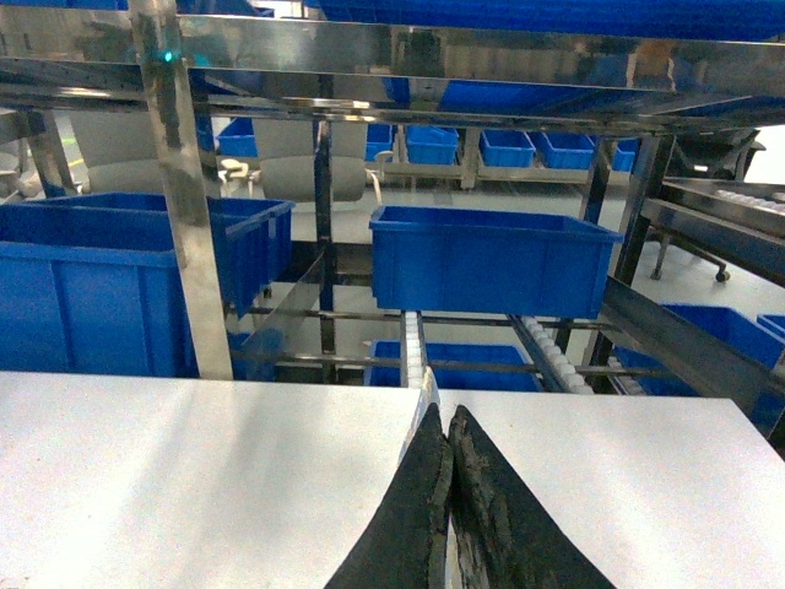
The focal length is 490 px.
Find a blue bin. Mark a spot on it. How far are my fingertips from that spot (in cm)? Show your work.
Where the fingertips would meet: pixel (447, 416), depth: about 10.1 cm
Blue bin: pixel (439, 258), depth: about 92.0 cm
Ahead = object depth - fingertip depth = 92.0 - 10.1 = 81.9 cm
Right of the fingertips: about 5.8 cm
Down from the fingertips: about -11.2 cm
Straight-line distance = sqrt(ahead^2 + right^2 + down^2) = sqrt(81.9^2 + 5.8^2 + (-11.2)^2) = 82.9 cm
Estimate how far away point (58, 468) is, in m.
0.429
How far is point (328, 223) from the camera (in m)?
1.173
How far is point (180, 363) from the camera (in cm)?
61.5
